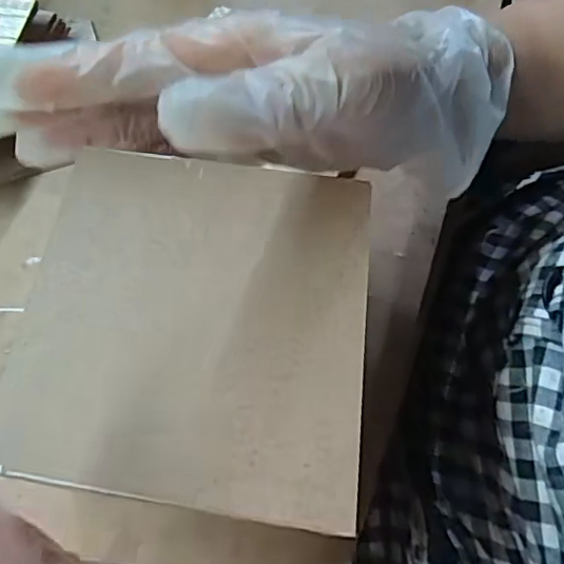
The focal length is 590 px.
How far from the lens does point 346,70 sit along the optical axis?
0.564 feet

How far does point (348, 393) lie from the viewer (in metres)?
0.186

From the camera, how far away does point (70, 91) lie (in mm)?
188

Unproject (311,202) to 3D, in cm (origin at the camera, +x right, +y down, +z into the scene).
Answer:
(1.0, -2.8, 20.4)

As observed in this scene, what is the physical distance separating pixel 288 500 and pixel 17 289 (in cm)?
20.1

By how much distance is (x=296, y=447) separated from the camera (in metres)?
0.180

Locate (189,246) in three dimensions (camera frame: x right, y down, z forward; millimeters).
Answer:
(-32, -13, 197)

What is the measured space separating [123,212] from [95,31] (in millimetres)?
227

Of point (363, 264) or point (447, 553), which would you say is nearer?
point (363, 264)

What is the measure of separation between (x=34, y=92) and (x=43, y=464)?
0.117 meters

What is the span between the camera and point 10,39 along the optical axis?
0.309 meters

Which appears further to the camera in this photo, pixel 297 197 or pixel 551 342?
pixel 551 342

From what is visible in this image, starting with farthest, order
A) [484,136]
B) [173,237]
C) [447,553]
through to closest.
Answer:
[447,553] → [484,136] → [173,237]

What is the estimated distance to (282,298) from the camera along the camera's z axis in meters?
0.194

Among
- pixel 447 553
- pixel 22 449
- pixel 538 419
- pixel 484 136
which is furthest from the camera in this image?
pixel 447 553

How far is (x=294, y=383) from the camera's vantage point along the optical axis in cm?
18.7

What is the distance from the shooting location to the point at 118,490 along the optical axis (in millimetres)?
172

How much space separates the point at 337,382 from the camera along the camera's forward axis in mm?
188

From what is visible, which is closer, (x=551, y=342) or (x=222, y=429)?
(x=222, y=429)

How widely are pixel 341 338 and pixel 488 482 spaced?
171 millimetres

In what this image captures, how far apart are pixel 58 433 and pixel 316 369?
7.8cm

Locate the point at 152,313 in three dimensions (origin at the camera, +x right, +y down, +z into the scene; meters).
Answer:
(-0.042, 0.009, 0.189)

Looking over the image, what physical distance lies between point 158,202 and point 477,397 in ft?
0.684
